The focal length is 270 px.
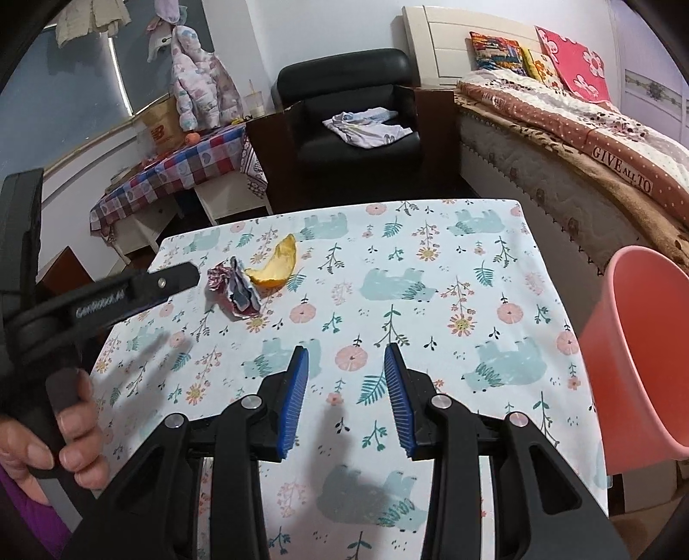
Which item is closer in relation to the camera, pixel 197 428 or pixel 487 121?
pixel 197 428

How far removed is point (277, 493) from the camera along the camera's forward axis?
0.401ft

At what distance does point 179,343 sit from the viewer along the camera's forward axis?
22.5cm

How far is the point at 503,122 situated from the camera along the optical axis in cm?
62.4

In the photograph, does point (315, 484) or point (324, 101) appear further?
point (324, 101)

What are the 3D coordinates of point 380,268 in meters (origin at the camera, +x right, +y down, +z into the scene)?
(0.032, -0.015, 0.245)

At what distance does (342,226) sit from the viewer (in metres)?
0.295

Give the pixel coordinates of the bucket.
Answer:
(637,344)

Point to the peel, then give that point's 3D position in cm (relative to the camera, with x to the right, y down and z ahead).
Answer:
(275,267), at (-7.0, -1.6, 25.9)

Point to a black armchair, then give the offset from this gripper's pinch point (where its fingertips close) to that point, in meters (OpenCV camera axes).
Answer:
[349, 107], offset (0.016, -1.009, 1.106)

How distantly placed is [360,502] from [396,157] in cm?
113.3

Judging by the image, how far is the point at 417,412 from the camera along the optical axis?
0.075 m

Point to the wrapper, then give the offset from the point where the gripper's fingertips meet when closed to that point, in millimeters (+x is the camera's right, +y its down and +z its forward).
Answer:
[234,288], offset (-106, -32, 107)

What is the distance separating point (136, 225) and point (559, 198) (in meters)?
2.040

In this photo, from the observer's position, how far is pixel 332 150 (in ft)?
3.352

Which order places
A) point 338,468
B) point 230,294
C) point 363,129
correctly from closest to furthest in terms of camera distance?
point 338,468 → point 230,294 → point 363,129

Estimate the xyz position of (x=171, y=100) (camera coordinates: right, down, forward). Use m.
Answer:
(-1.024, -1.079, 1.017)

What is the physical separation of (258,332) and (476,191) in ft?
3.640

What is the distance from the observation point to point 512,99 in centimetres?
60.6

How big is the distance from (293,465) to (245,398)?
9.7 cm

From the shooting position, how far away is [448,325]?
18.9 cm
